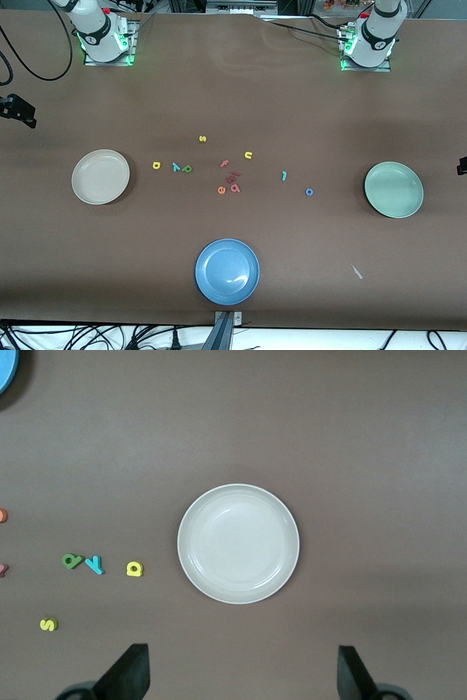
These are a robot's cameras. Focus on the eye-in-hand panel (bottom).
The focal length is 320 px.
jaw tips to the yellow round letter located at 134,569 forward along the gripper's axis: 39 cm
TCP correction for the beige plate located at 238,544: 3 cm left, 0 cm up
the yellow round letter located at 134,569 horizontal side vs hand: Left
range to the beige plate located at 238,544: 54 cm
